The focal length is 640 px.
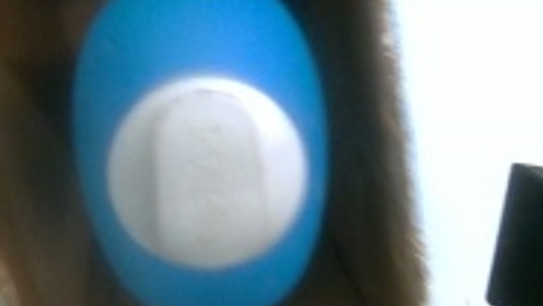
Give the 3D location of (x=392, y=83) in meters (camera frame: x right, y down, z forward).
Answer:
(0.025, -0.015, 0.140)

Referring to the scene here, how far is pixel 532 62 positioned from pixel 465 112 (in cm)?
3.6

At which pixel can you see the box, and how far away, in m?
[30,115], 0.188 m

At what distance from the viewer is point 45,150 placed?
0.197 meters

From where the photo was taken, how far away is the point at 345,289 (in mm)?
196

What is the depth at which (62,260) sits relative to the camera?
0.188m

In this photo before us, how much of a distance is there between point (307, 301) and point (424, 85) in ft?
0.490

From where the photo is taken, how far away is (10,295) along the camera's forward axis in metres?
0.142

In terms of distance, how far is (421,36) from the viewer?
302 millimetres

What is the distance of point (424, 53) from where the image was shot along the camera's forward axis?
0.305 m

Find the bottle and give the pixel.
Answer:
(132, 53)

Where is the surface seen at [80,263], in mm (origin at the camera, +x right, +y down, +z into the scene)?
(-64, 37, 205)

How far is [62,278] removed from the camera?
0.602 ft

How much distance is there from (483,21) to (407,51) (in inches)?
1.38

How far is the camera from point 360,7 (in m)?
0.142

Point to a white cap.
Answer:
(208, 173)
